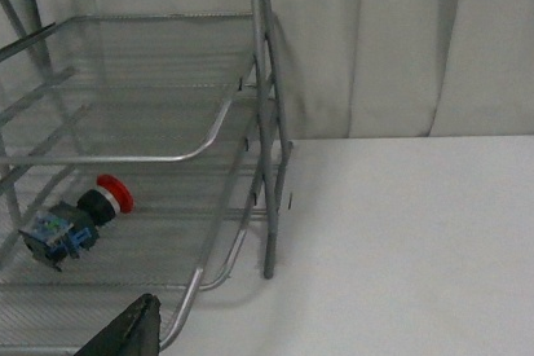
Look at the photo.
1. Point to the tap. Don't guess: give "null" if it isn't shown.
null
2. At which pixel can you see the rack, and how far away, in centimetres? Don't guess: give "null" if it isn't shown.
column 268, row 188, 50 cm
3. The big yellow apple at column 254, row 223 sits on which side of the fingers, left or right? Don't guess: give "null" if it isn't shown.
null
